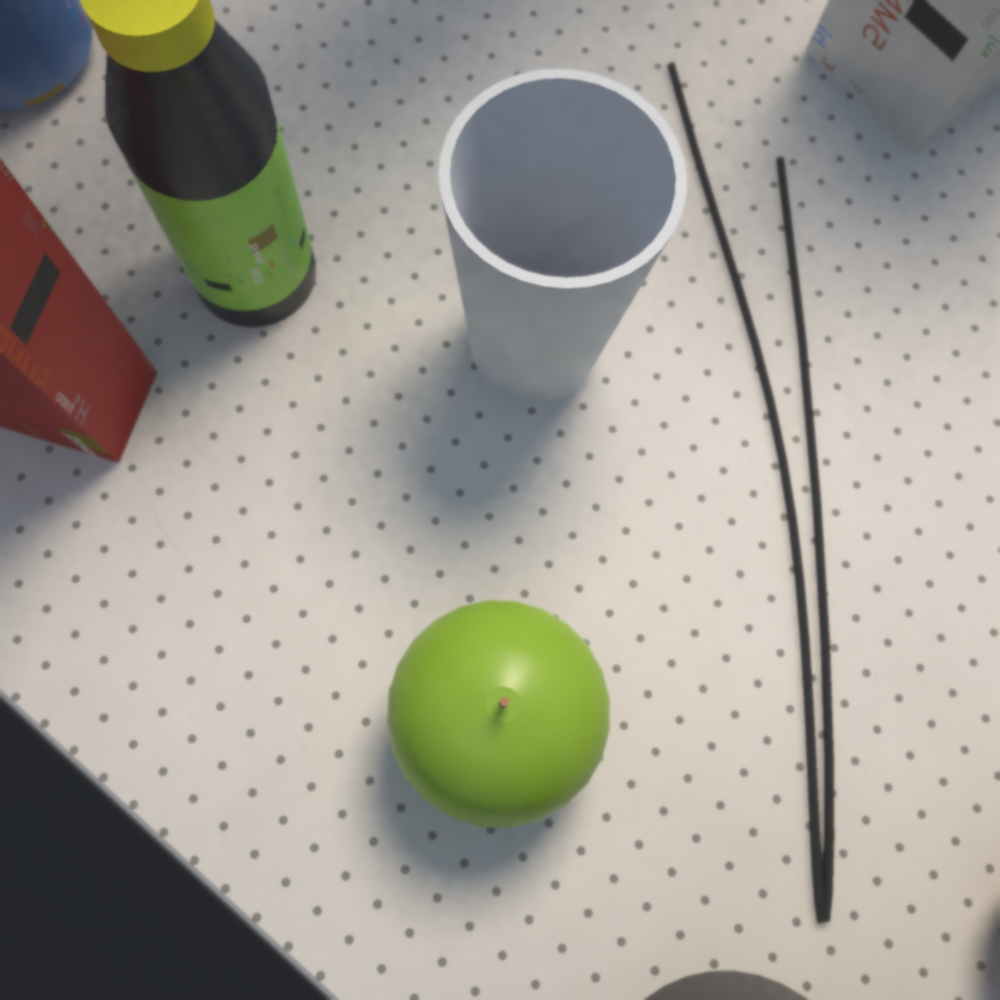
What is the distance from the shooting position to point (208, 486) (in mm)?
368

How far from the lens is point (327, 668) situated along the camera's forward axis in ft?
1.157

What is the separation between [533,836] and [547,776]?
0.060m

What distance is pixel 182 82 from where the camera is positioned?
0.266 meters

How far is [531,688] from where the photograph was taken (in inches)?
11.46

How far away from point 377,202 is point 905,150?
215 mm

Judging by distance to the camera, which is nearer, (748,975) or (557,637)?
(557,637)

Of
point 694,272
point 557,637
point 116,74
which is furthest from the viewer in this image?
point 694,272

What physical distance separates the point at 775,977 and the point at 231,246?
0.294 metres

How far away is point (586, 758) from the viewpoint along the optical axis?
0.980ft

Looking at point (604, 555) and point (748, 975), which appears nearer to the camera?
point (748, 975)

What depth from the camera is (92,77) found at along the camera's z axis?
41.1 centimetres

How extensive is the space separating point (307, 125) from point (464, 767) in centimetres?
26.4

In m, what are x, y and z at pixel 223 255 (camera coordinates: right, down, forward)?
(-0.090, -0.079, 0.332)

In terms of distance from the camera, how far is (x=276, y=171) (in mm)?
313

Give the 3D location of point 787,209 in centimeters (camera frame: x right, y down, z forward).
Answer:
(11.3, -11.5, 40.4)

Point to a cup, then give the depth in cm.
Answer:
[555, 213], 34.5 cm

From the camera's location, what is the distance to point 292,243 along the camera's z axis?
0.350m
